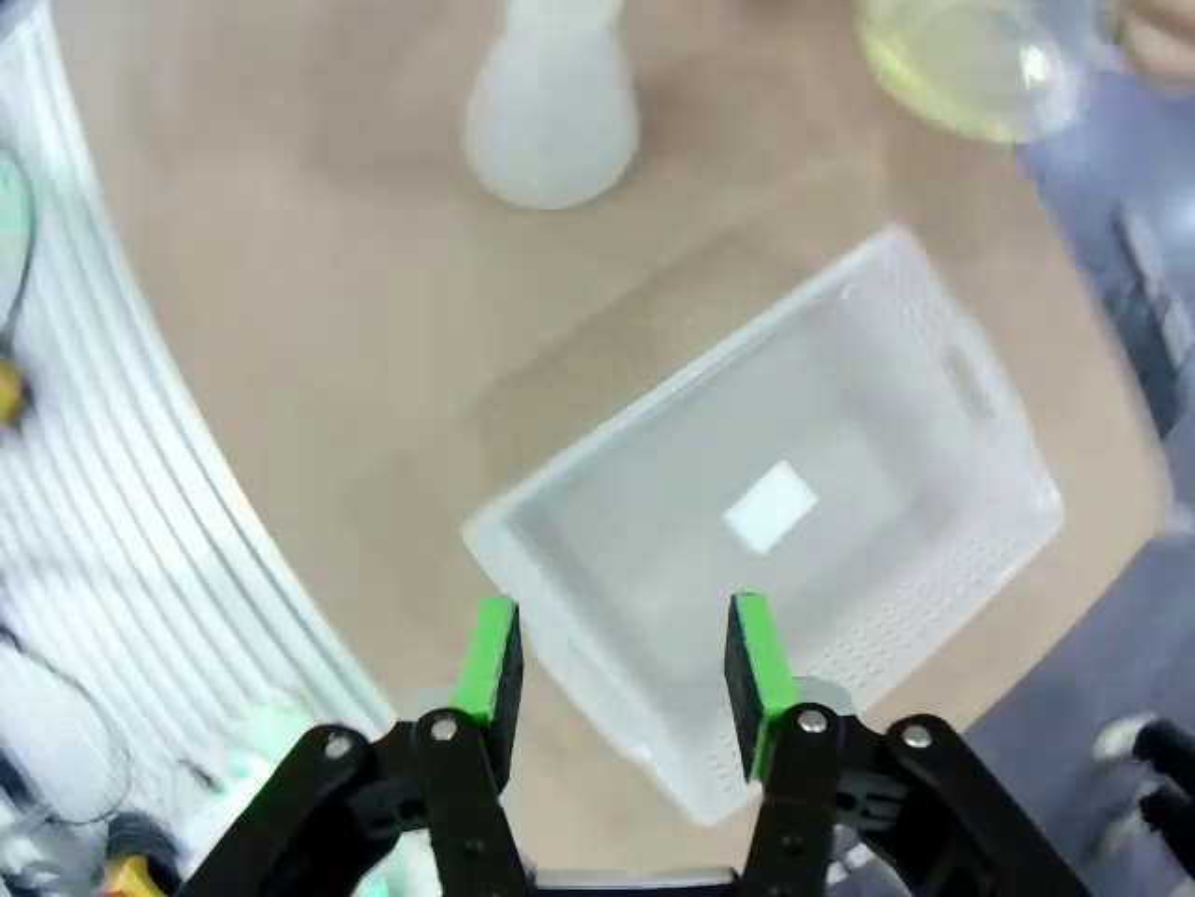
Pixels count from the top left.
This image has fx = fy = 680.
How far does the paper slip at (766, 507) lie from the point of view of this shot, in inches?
~16.1 inches

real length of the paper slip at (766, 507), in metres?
~0.053 metres

